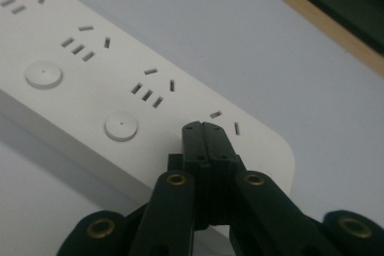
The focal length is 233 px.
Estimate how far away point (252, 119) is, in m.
0.133
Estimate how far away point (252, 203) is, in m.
0.060
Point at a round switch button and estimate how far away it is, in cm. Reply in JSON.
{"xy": [121, 125], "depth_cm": 10.5}
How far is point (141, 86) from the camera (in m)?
0.122
